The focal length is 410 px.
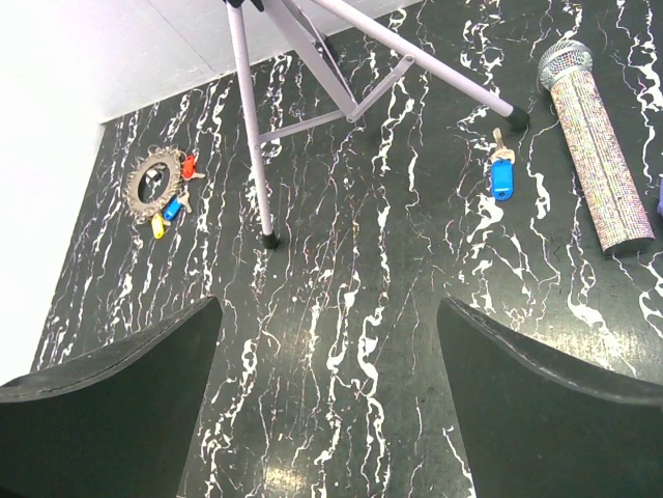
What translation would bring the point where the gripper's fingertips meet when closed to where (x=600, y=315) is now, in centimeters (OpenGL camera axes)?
(24.4, -3.7, -21.3)

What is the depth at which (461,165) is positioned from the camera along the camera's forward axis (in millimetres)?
477

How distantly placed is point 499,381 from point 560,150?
1.355 feet

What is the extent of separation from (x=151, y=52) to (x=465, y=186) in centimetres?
64.1

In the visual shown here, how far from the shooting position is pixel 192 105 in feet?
2.629

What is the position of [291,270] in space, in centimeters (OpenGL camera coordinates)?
(-5.4, -2.3, -54.8)

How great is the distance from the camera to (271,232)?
55.8cm

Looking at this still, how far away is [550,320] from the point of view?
0.381 meters

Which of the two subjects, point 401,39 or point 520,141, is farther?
point 520,141

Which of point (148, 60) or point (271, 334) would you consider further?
point (148, 60)

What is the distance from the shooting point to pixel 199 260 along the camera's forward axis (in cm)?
64.3

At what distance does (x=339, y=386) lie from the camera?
46.1 centimetres

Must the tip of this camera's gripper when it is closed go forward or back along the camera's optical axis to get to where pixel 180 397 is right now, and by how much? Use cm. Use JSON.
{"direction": "back", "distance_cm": 3.7}

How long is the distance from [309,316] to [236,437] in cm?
17.5

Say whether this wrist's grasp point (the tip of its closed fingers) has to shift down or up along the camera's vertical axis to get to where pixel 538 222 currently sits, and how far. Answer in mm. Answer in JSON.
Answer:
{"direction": "up", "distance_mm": 51}

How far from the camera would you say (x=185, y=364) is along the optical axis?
115mm

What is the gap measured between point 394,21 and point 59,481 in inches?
26.80

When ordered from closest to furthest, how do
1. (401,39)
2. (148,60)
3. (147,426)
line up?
1. (147,426)
2. (401,39)
3. (148,60)

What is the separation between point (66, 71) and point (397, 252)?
0.797 meters

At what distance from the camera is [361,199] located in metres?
0.531

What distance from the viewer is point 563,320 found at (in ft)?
1.232

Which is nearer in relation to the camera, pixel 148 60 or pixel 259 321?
pixel 259 321

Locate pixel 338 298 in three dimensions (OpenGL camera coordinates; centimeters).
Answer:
(0.8, -5.5, -49.9)

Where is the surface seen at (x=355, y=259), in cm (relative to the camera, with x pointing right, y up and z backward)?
(3.0, -0.8, -50.5)

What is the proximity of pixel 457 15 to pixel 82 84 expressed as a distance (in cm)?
76.4

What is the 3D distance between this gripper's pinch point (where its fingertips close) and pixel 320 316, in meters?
0.359

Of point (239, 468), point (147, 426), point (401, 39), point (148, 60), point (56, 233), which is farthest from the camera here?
point (56, 233)
